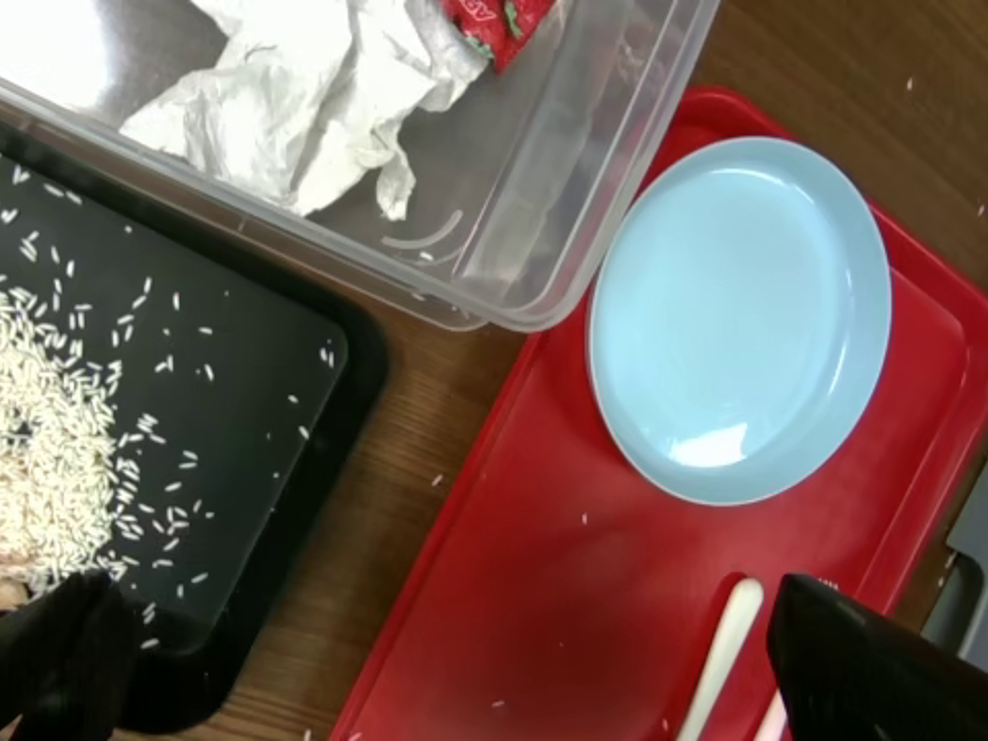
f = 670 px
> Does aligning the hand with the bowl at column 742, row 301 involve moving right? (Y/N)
Y
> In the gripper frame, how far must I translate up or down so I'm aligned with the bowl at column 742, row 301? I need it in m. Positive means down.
0.049
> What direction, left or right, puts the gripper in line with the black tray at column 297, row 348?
left
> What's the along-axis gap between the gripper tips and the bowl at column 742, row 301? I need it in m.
0.264
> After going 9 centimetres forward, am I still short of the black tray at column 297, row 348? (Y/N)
Y
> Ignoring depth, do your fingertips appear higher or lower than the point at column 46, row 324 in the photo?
lower
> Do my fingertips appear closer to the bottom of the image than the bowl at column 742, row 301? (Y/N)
Y
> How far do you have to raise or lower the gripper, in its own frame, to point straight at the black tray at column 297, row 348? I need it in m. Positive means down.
0.046
